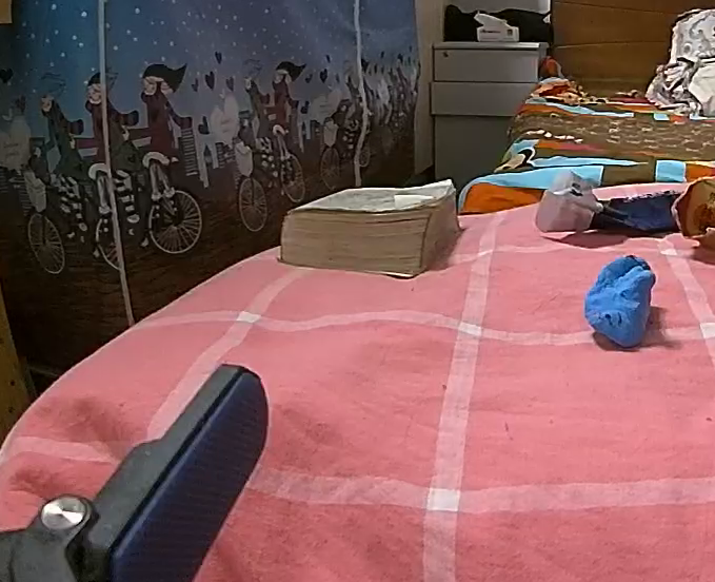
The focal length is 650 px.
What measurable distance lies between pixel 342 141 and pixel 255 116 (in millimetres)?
380

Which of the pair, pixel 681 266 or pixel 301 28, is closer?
pixel 681 266

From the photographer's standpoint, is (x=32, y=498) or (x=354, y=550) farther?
(x=32, y=498)

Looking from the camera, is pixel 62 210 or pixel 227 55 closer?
pixel 62 210

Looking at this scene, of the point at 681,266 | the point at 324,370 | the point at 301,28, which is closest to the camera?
the point at 324,370

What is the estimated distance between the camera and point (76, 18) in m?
0.739

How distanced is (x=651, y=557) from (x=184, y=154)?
0.868 meters

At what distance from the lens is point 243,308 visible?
0.321 meters

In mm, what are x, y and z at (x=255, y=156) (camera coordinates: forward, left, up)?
(1089, 180, 222)

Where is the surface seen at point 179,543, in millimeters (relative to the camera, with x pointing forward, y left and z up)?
(88, 28, -37)

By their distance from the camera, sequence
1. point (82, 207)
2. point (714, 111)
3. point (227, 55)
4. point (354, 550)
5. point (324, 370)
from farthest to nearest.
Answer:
point (714, 111), point (227, 55), point (82, 207), point (324, 370), point (354, 550)

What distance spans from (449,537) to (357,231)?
230mm

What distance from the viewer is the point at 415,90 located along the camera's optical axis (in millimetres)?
2007

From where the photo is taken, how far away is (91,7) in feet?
2.403

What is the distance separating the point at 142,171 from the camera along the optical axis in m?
0.854

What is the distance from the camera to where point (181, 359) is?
0.277m

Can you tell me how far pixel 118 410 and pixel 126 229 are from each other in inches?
26.19

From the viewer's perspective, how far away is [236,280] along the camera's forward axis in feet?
1.210

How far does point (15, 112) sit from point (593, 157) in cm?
99.5

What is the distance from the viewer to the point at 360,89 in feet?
4.863

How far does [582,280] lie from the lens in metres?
0.314

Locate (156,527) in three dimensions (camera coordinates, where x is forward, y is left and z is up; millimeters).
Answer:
(82, 29, -32)

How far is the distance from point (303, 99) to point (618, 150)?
0.657 m
